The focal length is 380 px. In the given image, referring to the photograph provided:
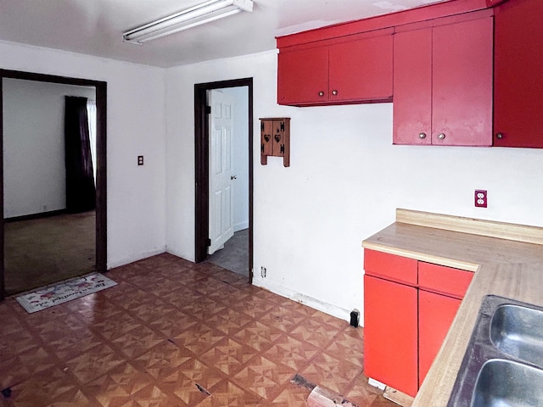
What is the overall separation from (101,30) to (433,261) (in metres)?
2.93

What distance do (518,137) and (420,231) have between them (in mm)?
821

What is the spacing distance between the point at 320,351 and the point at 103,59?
144 inches

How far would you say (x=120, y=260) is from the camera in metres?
4.50

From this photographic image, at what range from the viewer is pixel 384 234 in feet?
7.97

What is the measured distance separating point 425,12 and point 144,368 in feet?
9.41

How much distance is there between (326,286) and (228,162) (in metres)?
2.49

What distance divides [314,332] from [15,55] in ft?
11.8

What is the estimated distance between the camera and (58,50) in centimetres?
371

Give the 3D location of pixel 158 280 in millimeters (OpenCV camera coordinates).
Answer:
(-1221, 828, 4102)

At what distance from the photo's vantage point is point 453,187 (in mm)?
2580

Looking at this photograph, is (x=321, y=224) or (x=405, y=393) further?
(x=321, y=224)

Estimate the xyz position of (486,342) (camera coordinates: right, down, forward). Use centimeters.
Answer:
(64, 41, 112)

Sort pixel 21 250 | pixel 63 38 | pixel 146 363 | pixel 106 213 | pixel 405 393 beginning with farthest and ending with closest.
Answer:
pixel 21 250 > pixel 106 213 > pixel 63 38 > pixel 146 363 > pixel 405 393

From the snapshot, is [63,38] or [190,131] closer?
[63,38]

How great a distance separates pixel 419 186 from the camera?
8.96ft

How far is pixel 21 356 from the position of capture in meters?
2.67

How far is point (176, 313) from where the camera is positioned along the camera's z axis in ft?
11.0

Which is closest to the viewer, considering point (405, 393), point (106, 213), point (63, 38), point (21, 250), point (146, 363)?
point (405, 393)

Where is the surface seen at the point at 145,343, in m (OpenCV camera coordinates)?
(-0.95, 1.05, 2.85)

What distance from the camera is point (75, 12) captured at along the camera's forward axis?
8.47 feet

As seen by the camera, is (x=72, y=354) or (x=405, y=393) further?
(x=72, y=354)

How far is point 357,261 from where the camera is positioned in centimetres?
315
